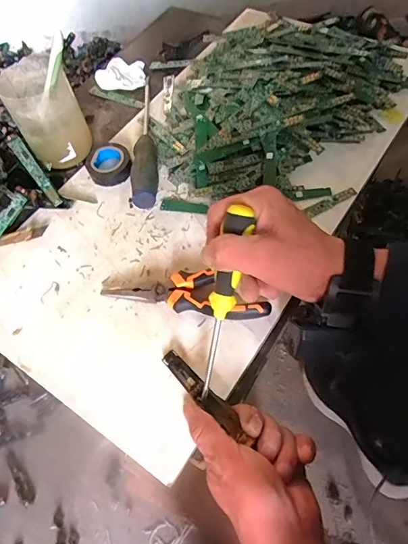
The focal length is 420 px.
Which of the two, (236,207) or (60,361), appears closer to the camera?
(236,207)

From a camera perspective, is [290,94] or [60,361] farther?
[290,94]

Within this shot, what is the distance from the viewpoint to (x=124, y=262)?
0.427m

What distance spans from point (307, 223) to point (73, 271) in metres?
0.242

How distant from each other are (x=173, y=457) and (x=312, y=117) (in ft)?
1.236

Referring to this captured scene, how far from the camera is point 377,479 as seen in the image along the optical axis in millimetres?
677

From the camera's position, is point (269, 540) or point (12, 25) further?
point (12, 25)

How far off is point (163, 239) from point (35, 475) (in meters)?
0.560

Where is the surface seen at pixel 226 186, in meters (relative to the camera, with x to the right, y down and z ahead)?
(0.025, -0.093, 0.456)

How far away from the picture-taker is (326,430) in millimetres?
740

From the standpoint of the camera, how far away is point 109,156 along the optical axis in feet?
1.622

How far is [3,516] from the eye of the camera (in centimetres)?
71.0

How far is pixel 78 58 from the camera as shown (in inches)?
46.16

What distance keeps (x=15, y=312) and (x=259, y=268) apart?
252mm

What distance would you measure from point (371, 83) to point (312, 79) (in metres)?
0.079

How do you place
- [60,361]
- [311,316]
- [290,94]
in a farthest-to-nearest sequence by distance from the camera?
[290,94]
[60,361]
[311,316]

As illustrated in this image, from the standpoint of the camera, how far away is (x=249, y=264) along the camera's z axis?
0.286 meters

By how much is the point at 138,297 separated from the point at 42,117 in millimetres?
226

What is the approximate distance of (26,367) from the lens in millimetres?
376

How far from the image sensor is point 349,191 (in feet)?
1.451

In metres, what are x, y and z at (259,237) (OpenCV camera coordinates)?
(0.038, -0.024, 0.290)

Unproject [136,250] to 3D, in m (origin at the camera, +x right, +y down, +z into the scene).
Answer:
(-0.070, -0.022, 0.433)

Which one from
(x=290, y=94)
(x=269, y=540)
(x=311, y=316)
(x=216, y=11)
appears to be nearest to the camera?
(x=269, y=540)
